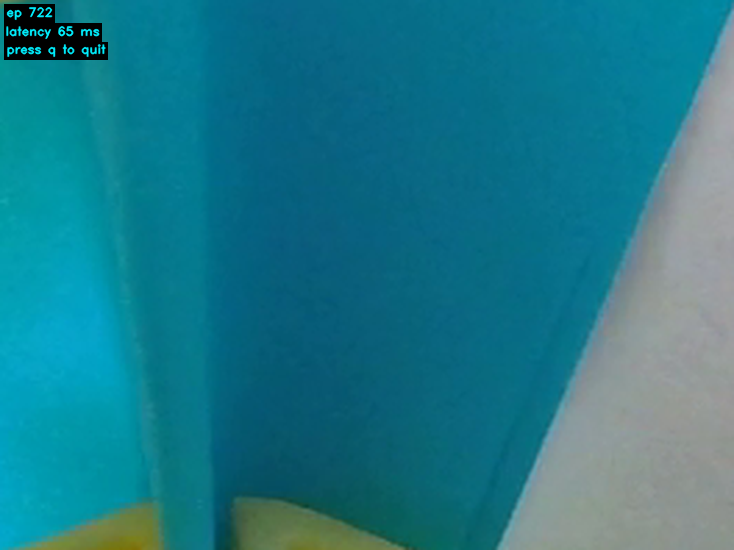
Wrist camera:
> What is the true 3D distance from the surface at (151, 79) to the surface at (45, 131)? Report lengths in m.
0.011
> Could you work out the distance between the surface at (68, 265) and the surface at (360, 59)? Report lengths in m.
0.031
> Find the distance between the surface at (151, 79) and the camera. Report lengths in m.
0.090
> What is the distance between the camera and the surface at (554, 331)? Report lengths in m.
0.093
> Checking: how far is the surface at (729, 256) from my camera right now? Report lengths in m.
0.092
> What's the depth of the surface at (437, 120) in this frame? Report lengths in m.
0.090
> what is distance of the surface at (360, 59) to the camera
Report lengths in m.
0.090
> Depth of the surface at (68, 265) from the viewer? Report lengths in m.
0.095
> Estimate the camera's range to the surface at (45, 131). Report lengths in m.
0.093
